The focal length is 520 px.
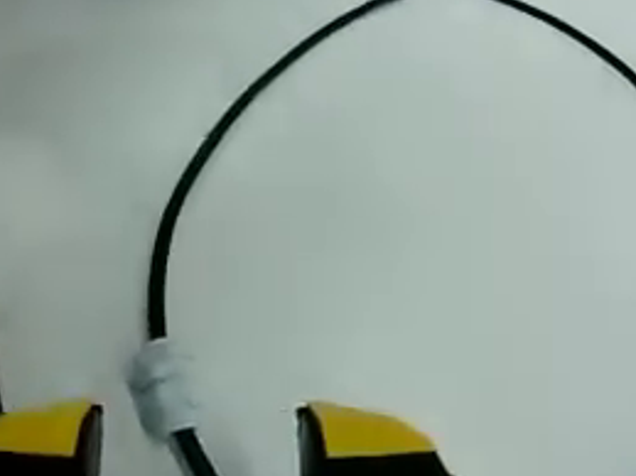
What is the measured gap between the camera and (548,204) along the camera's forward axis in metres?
0.236

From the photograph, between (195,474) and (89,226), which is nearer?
(195,474)

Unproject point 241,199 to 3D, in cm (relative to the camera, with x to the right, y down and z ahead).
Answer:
(-3.4, -1.7, 22.8)

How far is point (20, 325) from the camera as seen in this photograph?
181 millimetres

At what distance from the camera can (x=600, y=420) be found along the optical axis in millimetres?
174

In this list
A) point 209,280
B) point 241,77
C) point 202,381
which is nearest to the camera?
point 202,381

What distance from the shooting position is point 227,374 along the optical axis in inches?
7.09

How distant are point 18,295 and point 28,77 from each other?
16.4cm

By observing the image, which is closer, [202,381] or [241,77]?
[202,381]

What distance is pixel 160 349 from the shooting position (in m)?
0.180

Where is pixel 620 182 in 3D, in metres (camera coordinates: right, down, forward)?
(0.168, -0.024, 0.248)

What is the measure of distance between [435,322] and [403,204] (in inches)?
2.32

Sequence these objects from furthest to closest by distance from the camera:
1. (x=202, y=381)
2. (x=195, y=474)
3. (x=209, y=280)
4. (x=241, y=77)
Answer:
(x=241, y=77) → (x=209, y=280) → (x=202, y=381) → (x=195, y=474)

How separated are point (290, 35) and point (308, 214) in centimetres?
14.4

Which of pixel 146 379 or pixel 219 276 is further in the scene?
pixel 219 276

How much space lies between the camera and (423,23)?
32.5 centimetres

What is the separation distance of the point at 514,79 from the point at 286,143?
15.4 centimetres

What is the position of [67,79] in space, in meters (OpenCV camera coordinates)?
(-0.150, -0.095, 0.275)

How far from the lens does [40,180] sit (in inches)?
8.95

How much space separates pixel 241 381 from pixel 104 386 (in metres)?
0.050

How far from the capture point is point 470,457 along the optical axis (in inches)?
6.55

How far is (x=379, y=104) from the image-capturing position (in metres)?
0.272

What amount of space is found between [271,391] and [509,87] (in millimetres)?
224
